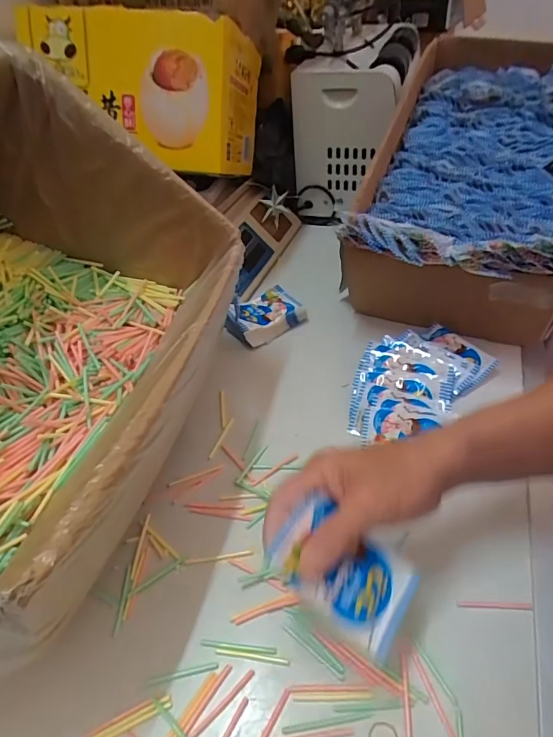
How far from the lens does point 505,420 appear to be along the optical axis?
35.5 cm

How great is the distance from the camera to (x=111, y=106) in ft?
1.975

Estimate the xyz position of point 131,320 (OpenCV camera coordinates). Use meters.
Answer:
(-0.166, -0.054, 0.533)

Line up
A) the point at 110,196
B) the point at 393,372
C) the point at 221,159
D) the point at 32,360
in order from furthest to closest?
1. the point at 221,159
2. the point at 393,372
3. the point at 110,196
4. the point at 32,360

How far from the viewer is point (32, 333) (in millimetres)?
461

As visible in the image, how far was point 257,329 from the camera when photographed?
0.646 metres

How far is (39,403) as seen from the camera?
1.481 feet

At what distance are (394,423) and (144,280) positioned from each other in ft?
1.110

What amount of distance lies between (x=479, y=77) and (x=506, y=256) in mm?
463

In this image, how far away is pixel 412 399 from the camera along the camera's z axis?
1.749 feet

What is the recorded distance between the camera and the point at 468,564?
45.0 cm

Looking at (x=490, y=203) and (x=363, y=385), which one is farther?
(x=490, y=203)

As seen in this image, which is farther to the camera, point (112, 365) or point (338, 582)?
point (112, 365)

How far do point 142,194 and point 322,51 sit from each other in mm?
598

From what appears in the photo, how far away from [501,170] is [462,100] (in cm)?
19.8

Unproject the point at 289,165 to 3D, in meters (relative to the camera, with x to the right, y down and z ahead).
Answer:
(0.024, -0.385, 0.884)

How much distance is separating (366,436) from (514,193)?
421 mm

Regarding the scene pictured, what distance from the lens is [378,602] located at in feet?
1.058

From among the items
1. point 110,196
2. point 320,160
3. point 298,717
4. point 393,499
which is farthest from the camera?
point 320,160

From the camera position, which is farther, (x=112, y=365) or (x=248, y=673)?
(x=112, y=365)

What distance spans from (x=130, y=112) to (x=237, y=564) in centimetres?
55.7

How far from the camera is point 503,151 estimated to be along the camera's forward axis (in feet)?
2.339

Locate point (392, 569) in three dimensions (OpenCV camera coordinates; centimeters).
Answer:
(8.3, 14.4, 33.5)
